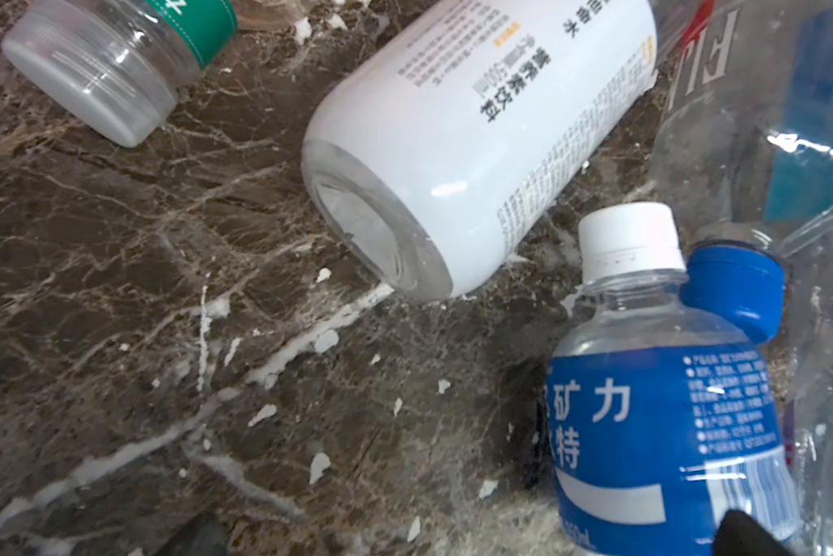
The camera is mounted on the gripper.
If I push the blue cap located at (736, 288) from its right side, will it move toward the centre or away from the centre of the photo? Toward the centre.
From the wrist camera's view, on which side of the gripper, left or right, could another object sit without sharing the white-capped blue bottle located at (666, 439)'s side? Left.
